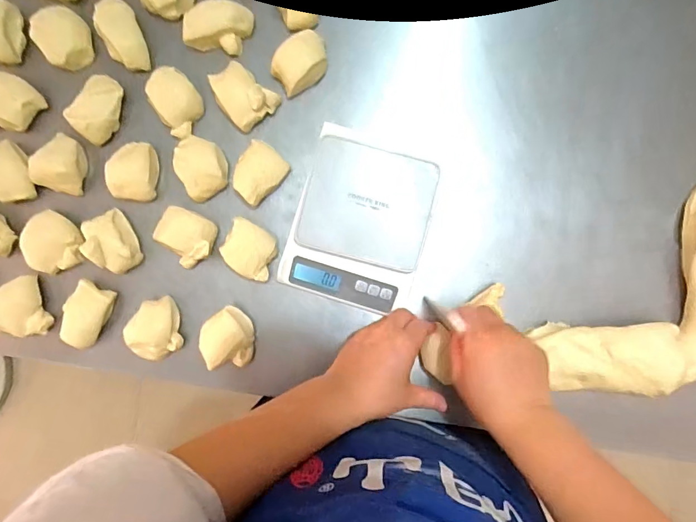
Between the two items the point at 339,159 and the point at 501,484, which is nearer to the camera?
the point at 501,484

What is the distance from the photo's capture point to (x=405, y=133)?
52.5 cm

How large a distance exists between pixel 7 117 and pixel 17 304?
0.21 meters

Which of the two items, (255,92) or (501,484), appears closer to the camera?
(501,484)

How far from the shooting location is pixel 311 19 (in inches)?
20.16

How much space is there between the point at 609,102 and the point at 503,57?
13.4 centimetres

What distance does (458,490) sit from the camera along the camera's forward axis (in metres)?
0.32

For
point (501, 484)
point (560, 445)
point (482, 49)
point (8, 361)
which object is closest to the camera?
point (560, 445)

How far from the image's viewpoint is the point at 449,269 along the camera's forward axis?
1.699 ft

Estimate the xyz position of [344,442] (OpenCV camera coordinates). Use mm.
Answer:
(-3, 159, 388)

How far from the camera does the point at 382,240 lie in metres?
0.49

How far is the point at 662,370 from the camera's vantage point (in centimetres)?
46.5

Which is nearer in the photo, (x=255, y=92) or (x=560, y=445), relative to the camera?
(x=560, y=445)

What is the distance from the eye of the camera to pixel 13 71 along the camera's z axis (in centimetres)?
51.8

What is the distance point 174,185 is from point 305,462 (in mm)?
342

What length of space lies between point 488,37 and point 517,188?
181mm

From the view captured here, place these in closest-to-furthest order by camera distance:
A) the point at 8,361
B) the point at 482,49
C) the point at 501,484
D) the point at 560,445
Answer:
the point at 560,445
the point at 501,484
the point at 482,49
the point at 8,361

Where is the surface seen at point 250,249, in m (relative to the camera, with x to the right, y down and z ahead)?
(-0.107, -0.013, 0.487)

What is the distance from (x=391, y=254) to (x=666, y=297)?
1.077 feet

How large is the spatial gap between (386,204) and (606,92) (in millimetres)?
297

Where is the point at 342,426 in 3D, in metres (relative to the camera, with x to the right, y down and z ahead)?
(-0.005, 0.146, 0.391)

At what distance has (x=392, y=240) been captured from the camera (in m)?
0.49

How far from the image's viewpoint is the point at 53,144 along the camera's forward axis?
490mm
